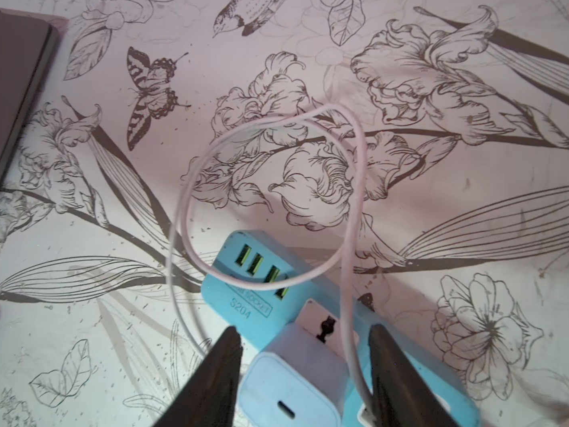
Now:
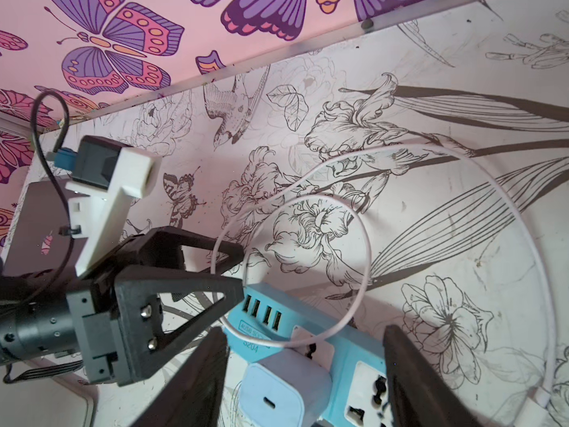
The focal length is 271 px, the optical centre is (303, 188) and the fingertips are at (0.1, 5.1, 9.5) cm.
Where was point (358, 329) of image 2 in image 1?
[377, 313]
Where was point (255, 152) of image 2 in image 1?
[275, 57]
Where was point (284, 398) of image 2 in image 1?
[311, 408]
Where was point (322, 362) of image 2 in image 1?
[339, 350]
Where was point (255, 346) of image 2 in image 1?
[246, 311]
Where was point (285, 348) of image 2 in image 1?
[290, 324]
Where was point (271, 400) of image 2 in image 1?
[289, 407]
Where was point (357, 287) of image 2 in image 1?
[385, 264]
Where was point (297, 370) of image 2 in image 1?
[317, 363]
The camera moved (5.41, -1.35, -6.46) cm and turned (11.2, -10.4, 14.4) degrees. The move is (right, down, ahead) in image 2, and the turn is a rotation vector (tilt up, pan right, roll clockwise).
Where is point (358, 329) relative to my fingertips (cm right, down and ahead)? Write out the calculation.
In image 1: (377, 313)
Lens distortion: small
Corrected for the turn = (377, 313) rotated by (-11.2, 10.4, -14.4) degrees = (489, 364)
Parallax in x = 489 - 358 = 131 px
Pixels from centre = 489 - 303 = 186 px
Depth = (focal length × move right - pixels from centre × move ahead) / parallax = (271 × 5.41 - 186 × (-6.46)) / 131 = (1466.11 - (-1201.56)) / 131 = 2667.67 / 131 = 20.4 cm
Right of the camera ≈ 4.2 cm
Down from the camera ≈ 9.9 cm
From the fingertips = (right, down, depth) - fingertips = (4.2, 9.9, 20.4) - (0.1, 5.1, 9.5) = (4.1, 4.8, 10.9) cm
Between the fingers? no
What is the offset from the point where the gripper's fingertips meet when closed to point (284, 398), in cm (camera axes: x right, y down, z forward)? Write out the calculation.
In image 1: (311, 408)
Lens distortion: small
Corrected for the turn = (311, 408) rotated by (-11.2, 10.4, -14.4) degrees = (446, 509)
Parallax in x = 446 - 284 = 162 px
Pixels from centre = 446 - 303 = 143 px
Depth = (focal length × move right - pixels from centre × move ahead) / parallax = (271 × 5.41 - 143 × (-6.46)) / 162 = (1466.11 - (-923.78)) / 162 = 2389.89 / 162 = 14.8 cm
Right of the camera ≈ -1.0 cm
Down from the camera ≈ 10.7 cm
From the fingertips = (right, down, depth) - fingertips = (-1.0, 10.7, 14.8) - (0.1, 5.1, 9.5) = (-1.1, 5.6, 5.3) cm
Between the fingers? no
